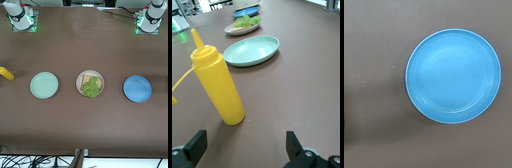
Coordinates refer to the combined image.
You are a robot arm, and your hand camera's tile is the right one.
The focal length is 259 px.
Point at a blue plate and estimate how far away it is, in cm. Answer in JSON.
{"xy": [453, 75], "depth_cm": 54.9}
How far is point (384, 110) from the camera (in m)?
0.565
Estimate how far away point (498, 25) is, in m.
0.538
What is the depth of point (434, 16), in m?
0.525
